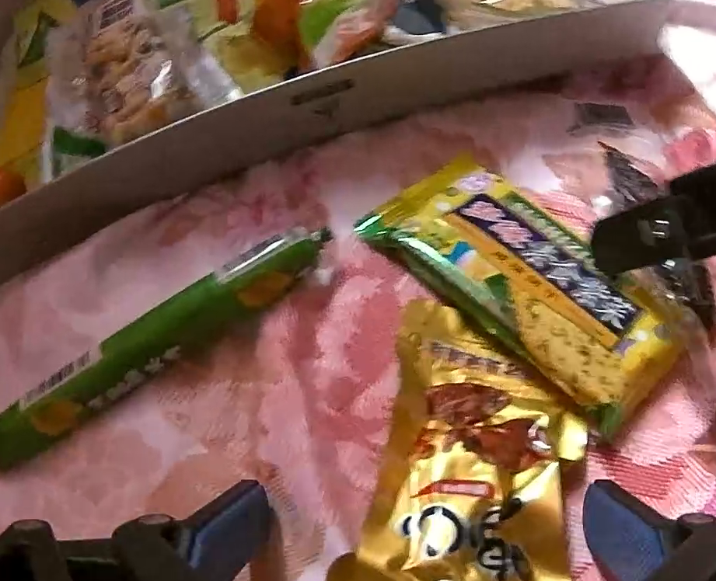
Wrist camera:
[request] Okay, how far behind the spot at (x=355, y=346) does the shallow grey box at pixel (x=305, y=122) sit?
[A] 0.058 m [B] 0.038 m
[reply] [B]
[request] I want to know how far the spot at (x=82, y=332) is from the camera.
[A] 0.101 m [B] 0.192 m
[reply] [B]
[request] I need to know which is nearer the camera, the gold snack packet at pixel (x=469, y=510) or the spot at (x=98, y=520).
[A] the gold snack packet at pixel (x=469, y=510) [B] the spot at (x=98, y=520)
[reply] [A]
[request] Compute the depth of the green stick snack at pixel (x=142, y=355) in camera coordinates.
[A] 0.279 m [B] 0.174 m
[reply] [B]
